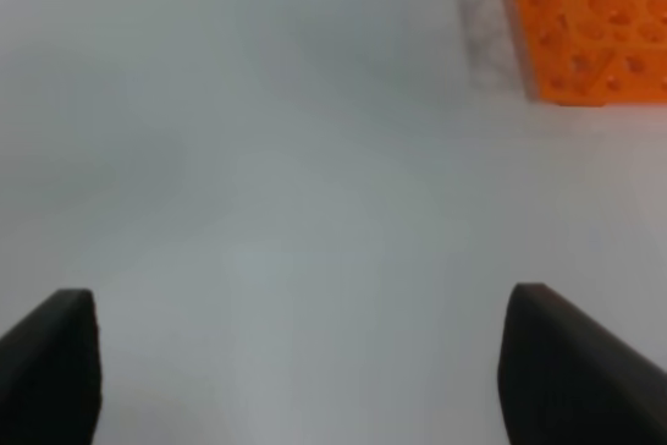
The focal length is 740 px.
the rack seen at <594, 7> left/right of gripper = right
